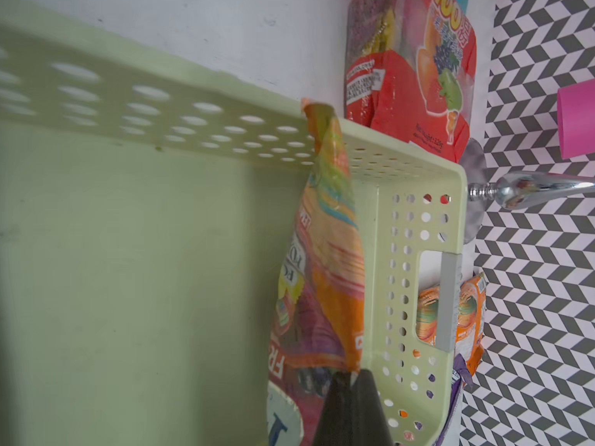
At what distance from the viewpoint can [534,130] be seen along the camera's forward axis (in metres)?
0.37

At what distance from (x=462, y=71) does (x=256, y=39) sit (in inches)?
7.96

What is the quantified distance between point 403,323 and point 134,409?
19.3 centimetres

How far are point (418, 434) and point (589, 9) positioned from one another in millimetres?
550

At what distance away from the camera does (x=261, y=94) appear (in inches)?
3.57

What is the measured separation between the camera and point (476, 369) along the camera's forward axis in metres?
0.42

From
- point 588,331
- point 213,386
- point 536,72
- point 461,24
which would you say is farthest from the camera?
point 536,72

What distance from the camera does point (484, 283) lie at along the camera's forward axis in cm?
40.9

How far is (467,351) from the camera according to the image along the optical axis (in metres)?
0.39

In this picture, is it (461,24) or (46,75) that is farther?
(461,24)

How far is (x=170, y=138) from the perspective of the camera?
129 millimetres

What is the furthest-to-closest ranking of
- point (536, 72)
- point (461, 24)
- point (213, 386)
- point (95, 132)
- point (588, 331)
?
point (536, 72), point (588, 331), point (461, 24), point (213, 386), point (95, 132)

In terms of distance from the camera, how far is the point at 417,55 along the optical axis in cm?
19.4

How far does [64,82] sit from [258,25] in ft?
0.41

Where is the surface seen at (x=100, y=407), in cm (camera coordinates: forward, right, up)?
(13.8, -9.4, -8.4)

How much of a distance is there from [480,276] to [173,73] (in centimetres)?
50.1

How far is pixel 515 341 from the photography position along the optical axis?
1.301 ft

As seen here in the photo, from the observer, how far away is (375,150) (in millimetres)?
133

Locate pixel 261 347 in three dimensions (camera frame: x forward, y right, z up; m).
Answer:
(0.191, -0.024, -0.085)

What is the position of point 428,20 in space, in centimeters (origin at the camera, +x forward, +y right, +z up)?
(20.1, 10.7, 15.4)

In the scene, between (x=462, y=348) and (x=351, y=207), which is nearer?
(x=351, y=207)

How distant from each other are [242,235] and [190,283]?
0.04 metres

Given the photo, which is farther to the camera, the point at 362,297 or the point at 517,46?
the point at 517,46
